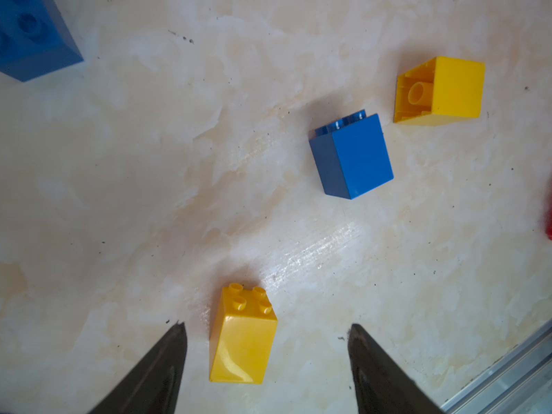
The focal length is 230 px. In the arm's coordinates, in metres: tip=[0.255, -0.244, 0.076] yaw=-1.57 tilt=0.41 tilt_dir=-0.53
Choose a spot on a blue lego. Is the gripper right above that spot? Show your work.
Blue lego: pixel (348, 147)
Where the gripper would land: (243, 269)
Error right in the picture ~ 0.056 m
Error up in the picture ~ 0.076 m
Picture right, in the arm's axes = (cos(yaw), sin(yaw)) = (cos(-1.57), sin(-1.57)) = (0.001, -1.000)
Picture up, in the arm's axes = (-sin(yaw), cos(yaw)) = (1.000, 0.001)
Move = error right * picture right + error up * picture up = 0.056 * (0.001, -1.000) + 0.076 * (1.000, 0.001) = (0.076, -0.056) m
Goal = tip + move = (0.255, -0.244) + (0.076, -0.056) = (0.331, -0.300) m
Length of the move = sqrt(0.076**2 + (-0.056)**2) = 0.094 m
Lined up (within 0.02 m)? 0.094 >= 0.02, so no
